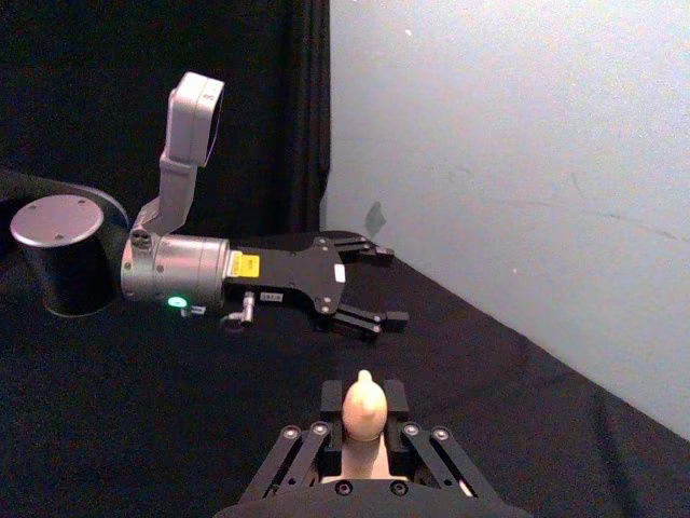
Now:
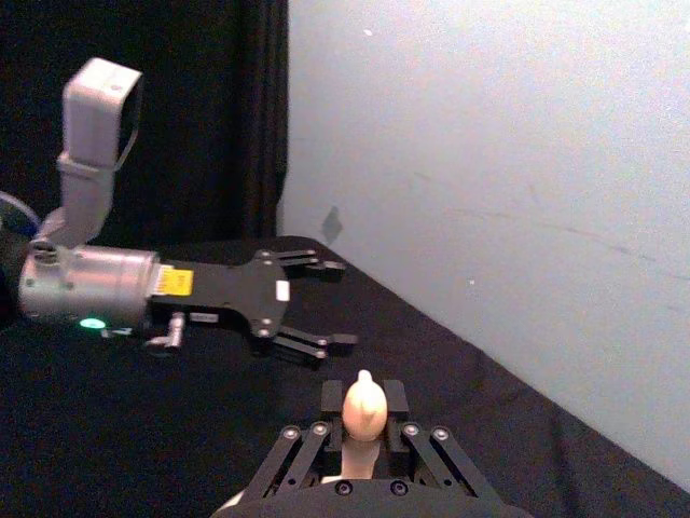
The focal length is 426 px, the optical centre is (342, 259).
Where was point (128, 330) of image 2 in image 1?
[203, 309]
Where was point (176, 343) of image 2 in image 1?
[249, 319]
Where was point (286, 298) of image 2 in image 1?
[343, 279]
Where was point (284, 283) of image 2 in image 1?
[340, 266]
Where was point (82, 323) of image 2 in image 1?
[169, 301]
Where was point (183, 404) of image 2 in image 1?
[247, 379]
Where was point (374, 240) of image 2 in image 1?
[416, 232]
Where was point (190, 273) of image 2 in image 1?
[258, 258]
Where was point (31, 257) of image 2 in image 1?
[130, 243]
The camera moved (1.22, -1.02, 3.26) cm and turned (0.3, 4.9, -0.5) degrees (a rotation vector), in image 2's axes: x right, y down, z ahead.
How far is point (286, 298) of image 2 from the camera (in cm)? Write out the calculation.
Match in image 1: (343, 279)
Lens distortion: small
Without the rotation = (343, 279) rotated by (-0.3, -4.9, 0.5) degrees = (306, 281)
Shift in x = 306 - 286 = 20 px
Pixels from centre = 306 - 342 = -36 px
Depth = (focal length · move right - pixels from centre · move ahead) / shift = (426 · 1.22 - (-36) · 3.26) / 20 = (519.72 - (-117.36)) / 20 = 637.08 / 20 = 31.9 cm
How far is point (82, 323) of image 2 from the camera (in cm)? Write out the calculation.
Match in image 1: (169, 301)
Lens distortion: small
Without the rotation = (169, 301) rotated by (-0.3, -4.9, 0.5) degrees = (124, 303)
Shift in x = 124 - 82 = 42 px
Pixels from centre = 124 - 342 = -218 px
Depth = (focal length · move right - pixels from centre · move ahead) / shift = (426 · 1.22 - (-218) · 3.26) / 42 = (519.72 - (-710.68)) / 42 = 1230.4 / 42 = 29.3 cm
